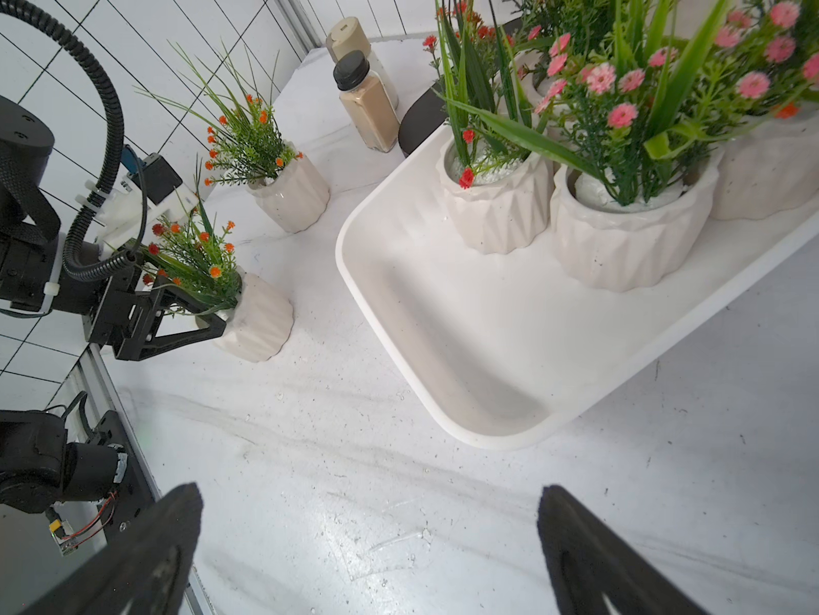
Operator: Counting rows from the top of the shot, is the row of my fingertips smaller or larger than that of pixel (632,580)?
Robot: smaller
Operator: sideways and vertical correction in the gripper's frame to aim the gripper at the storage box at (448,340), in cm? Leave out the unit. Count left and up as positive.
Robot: (-7.2, -8.1)
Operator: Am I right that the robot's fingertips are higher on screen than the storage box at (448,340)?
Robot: no
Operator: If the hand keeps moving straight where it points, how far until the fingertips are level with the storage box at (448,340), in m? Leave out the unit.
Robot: 0.211
